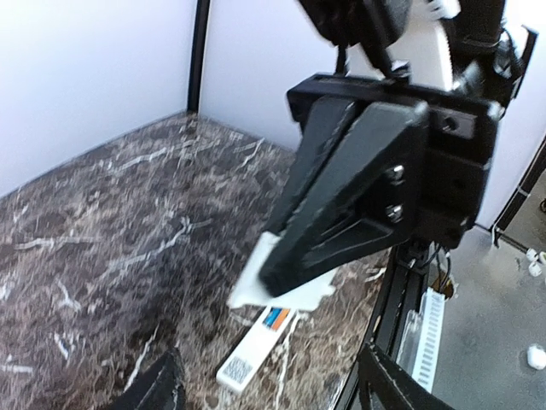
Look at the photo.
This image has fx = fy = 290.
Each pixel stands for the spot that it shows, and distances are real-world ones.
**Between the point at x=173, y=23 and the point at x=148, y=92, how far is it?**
Straight line: 21.8 cm.

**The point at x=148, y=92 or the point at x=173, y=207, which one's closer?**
The point at x=173, y=207 is closer to the camera.

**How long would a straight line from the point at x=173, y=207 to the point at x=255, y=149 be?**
Looks like 30.5 cm.

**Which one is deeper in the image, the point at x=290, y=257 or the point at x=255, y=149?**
Probably the point at x=255, y=149.

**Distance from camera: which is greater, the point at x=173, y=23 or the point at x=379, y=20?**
The point at x=173, y=23 is the more distant one.

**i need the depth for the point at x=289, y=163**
About 72.2 cm.

